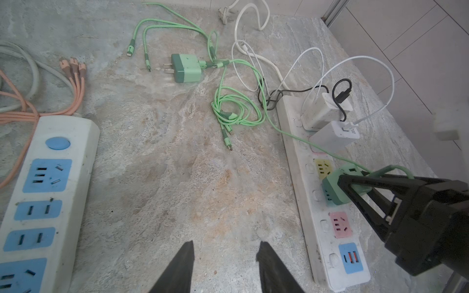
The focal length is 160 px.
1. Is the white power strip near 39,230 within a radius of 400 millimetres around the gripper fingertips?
Yes
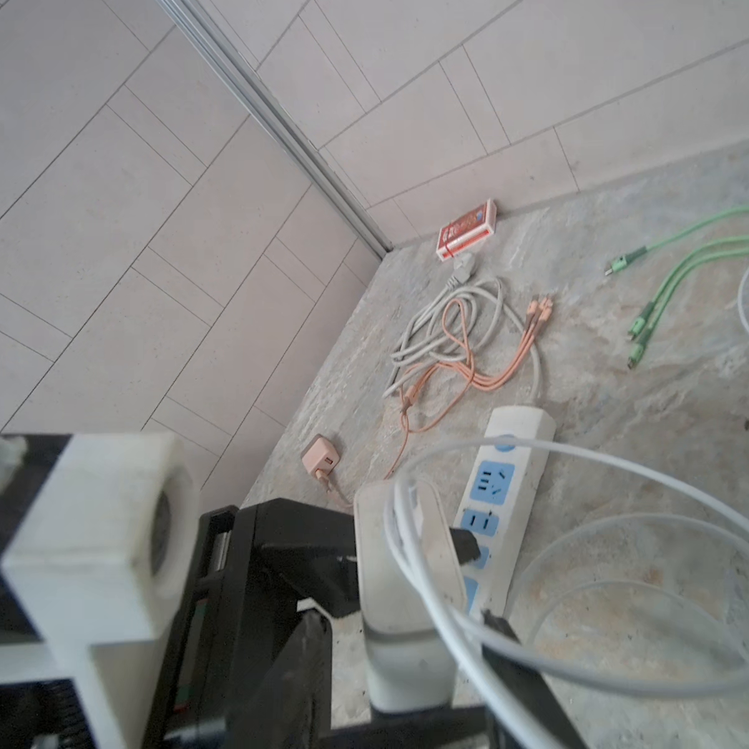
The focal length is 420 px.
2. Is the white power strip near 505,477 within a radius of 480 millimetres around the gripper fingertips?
Yes
